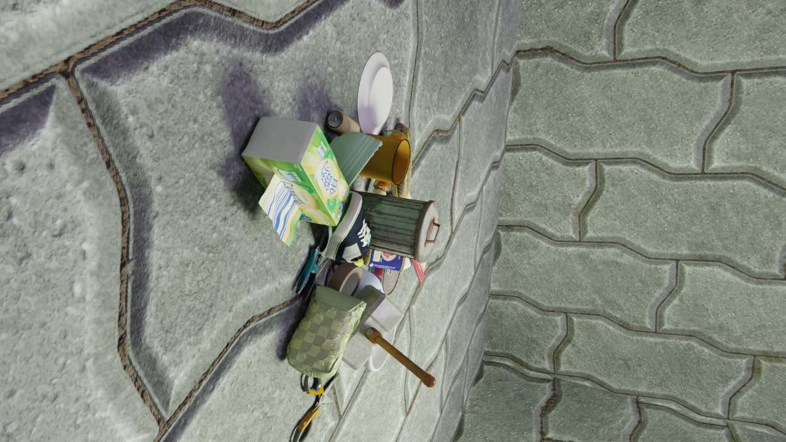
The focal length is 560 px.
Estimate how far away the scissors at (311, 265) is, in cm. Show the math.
Edge pixels: (319, 225), (300, 294)
Real size parallel to the image plane ≈ 13.9 cm
Size in the image = √((319 - 300)² + (294 - 225)²) = 72 px
Depth = focal length · real size / size in the image = 560 · 13.9 / 72 = 108.1 cm
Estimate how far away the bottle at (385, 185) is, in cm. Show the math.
Edge pixels: (398, 130), (385, 194)
Real size parallel to the image plane ≈ 15.3 cm
Size in the image = √((398 - 385)² + (194 - 130)²) = 65 px
Depth = focal length · real size / size in the image = 560 · 15.3 / 65 = 131.8 cm
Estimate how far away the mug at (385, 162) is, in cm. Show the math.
Edge pixels: (398, 135), (388, 182)
Real size parallel to the image plane ≈ 10.7 cm
Size in the image = √((398 - 388)² + (182 - 135)²) = 48 px
Depth = focal length · real size / size in the image = 560 · 10.7 / 48 = 124.8 cm
